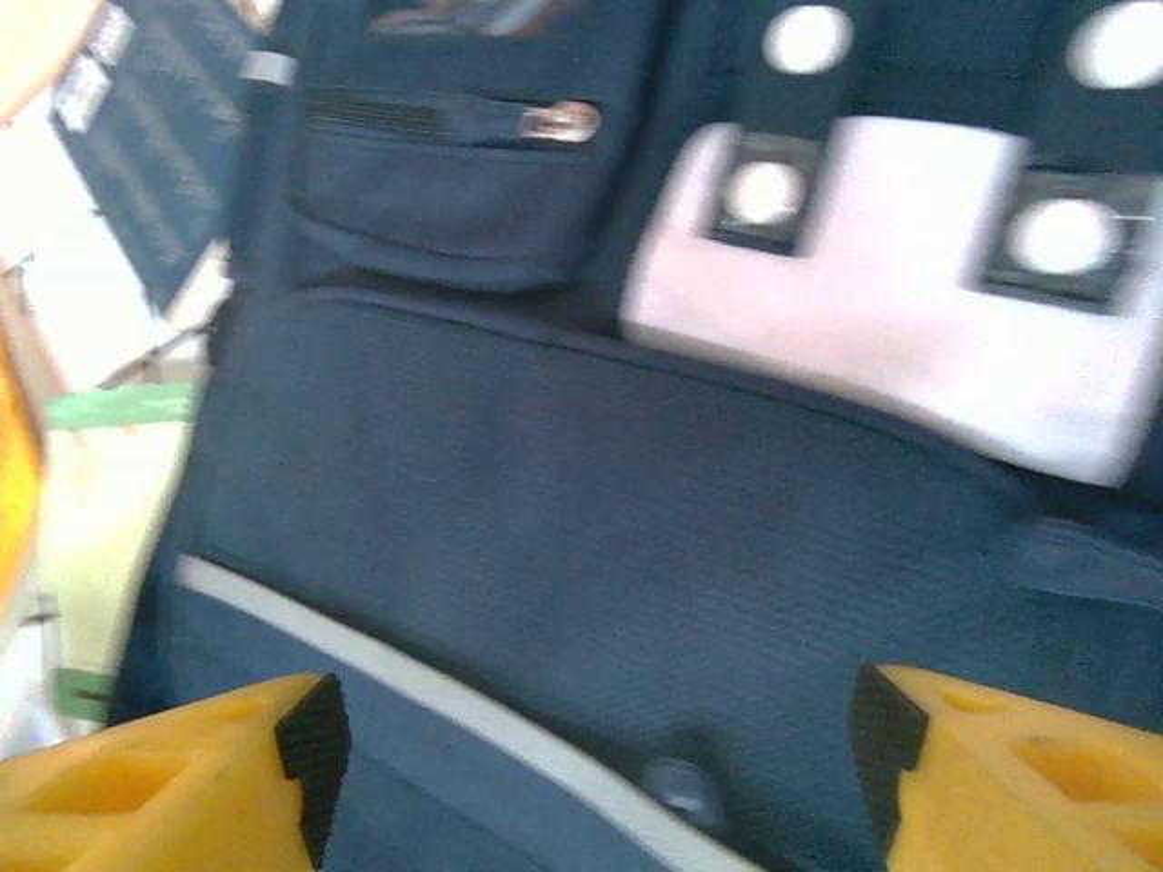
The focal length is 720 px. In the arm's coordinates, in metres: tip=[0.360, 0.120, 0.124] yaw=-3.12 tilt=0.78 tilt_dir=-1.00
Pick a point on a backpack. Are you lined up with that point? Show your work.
Backpack: pixel (595, 536)
Where the gripper would land if lowered straight down: (746, 652)
Offset right in the image: about -0.035 m
Offset up in the image: about 0.026 m
Image right, in the arm's axes = (cos(yaw), sin(yaw)) = (cos(-3.12), sin(-3.12)) = (-1.000, -0.022)
Image up, in the arm's axes = (-sin(yaw), cos(yaw)) = (0.022, -1.000)
Move = offset right * image right + offset up * image up = -0.035 * (-1.000, -0.022) + 0.026 * (0.022, -1.000) = (0.036, -0.025) m
Target = tip + move = (0.360, 0.120) + (0.036, -0.025) = (0.396, 0.095) m
Length of the move = sqrt(0.036^2 + (-0.025)^2) = 0.044 m
Lined up (within 0.02 m)? 0.044 >= 0.02, so no
